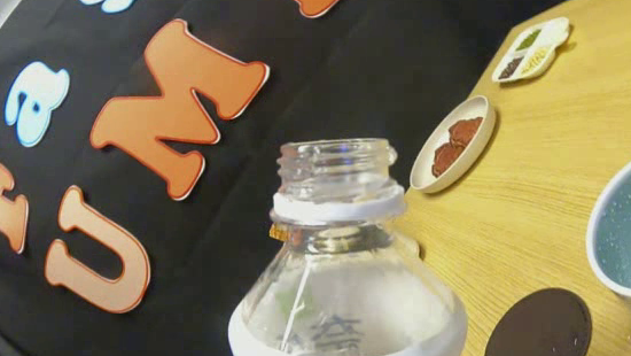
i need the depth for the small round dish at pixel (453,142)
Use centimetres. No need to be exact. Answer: Roughly 56 centimetres.
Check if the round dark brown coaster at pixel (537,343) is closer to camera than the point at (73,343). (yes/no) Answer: Yes.
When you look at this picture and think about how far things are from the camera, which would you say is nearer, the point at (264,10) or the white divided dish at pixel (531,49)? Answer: The white divided dish at pixel (531,49).
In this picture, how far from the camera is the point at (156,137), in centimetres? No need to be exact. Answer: Roughly 71 centimetres.
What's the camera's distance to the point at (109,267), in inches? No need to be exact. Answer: Roughly 28 inches.
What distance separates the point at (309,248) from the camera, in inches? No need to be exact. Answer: Roughly 3 inches.
